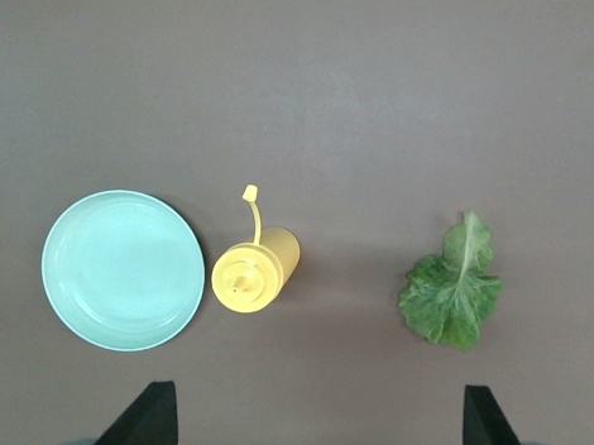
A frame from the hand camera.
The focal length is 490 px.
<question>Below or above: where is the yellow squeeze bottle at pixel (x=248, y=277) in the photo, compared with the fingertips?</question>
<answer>In the photo, the yellow squeeze bottle at pixel (x=248, y=277) is above the fingertips.</answer>
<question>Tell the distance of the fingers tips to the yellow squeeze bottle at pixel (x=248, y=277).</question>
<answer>Distance is 28.7 cm.</answer>
